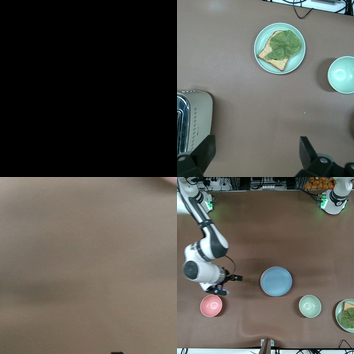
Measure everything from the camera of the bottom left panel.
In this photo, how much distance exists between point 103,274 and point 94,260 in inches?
0.78

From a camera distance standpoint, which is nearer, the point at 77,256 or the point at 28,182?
the point at 28,182

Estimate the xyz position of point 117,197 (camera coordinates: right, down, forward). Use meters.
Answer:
(0.029, -0.070, 0.264)

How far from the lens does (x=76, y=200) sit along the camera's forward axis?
0.268 metres

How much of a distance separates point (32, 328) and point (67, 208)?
16.3 cm

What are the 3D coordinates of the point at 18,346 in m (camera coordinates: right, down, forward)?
(-0.096, 0.111, 0.336)

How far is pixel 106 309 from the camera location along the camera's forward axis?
306 millimetres

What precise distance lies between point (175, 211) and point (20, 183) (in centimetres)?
16.4

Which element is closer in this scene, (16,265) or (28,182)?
(28,182)

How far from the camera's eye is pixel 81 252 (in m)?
0.286

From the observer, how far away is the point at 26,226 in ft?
0.925

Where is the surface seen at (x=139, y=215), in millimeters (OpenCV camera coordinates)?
(52, -51, 268)

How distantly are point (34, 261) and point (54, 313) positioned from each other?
0.071 metres

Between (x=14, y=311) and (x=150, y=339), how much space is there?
0.173 meters

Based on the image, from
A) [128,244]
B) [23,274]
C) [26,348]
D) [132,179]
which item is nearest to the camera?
[132,179]

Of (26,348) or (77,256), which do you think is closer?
(77,256)

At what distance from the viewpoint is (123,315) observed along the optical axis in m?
0.307

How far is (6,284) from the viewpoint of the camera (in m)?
0.307

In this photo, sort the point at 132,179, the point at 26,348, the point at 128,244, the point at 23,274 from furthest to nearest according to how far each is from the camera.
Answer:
the point at 26,348
the point at 23,274
the point at 128,244
the point at 132,179

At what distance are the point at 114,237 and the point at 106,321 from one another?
0.105 metres

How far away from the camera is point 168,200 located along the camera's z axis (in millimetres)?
261

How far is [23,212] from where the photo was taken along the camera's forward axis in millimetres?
277

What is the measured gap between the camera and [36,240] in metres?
0.286
